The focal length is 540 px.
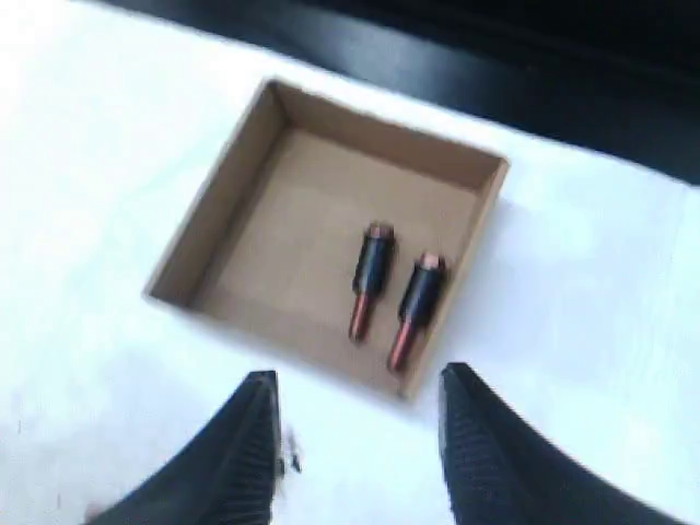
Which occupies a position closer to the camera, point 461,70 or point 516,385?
point 516,385

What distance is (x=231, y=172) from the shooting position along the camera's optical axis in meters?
0.309

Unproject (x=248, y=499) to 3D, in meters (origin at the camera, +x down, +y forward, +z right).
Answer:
(0.040, 0.083, -0.016)

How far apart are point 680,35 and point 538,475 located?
386mm

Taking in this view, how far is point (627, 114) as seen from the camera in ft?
1.297

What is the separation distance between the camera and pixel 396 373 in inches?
12.05

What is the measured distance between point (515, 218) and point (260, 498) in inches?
10.59

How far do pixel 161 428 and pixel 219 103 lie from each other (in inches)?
7.86

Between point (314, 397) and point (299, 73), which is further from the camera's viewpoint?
point (299, 73)

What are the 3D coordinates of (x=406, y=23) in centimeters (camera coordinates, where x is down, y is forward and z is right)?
(-16.4, 41.1, 3.9)

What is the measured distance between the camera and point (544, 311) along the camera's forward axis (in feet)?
1.029

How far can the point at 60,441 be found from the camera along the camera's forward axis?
0.294m

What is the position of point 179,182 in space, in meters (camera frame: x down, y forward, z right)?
(-0.035, 0.332, -0.108)

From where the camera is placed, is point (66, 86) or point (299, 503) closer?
point (299, 503)

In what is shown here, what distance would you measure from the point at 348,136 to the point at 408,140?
0.127ft

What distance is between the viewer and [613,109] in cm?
39.7

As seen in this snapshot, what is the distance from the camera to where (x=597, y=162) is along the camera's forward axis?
33.8 cm

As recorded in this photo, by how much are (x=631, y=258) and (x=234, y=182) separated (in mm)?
240

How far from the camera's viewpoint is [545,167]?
33.7 cm

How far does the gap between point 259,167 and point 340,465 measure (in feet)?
0.592

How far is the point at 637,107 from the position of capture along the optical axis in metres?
0.396
